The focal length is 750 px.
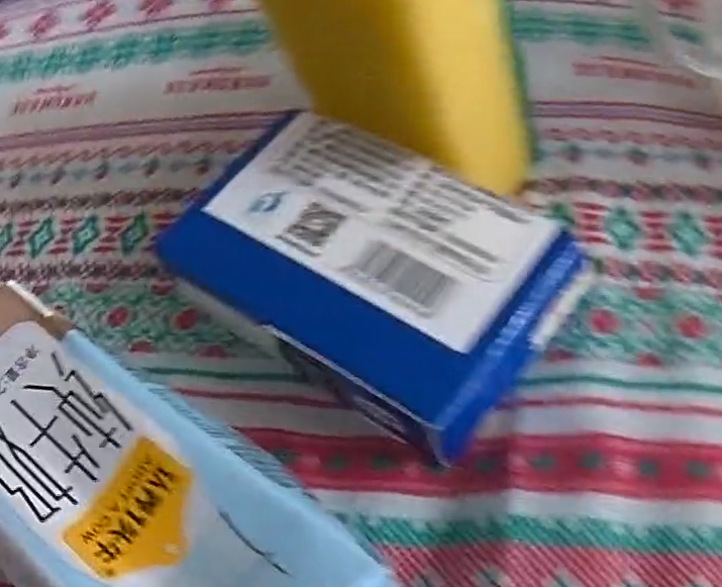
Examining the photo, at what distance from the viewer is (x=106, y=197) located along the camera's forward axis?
23.4cm

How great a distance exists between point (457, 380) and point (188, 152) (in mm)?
134

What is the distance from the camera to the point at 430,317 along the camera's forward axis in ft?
0.517

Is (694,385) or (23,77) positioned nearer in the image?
(694,385)

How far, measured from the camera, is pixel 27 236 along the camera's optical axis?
231 millimetres

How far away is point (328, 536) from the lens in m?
0.123

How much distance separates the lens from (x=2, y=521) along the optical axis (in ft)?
0.430

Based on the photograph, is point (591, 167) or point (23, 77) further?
point (23, 77)

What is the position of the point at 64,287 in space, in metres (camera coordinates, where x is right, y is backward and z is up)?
(-0.089, -0.215, 0.004)

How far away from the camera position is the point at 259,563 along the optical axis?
122 millimetres

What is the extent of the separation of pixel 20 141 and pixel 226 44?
0.085 m

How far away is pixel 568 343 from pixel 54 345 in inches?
4.57

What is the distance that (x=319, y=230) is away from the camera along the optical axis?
6.97 inches

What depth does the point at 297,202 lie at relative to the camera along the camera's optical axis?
0.183 meters

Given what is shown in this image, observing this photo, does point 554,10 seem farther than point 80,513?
Yes

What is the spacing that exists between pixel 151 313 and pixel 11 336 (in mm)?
51

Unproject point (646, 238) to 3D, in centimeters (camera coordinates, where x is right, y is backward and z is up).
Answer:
(7.4, -18.7, 1.6)
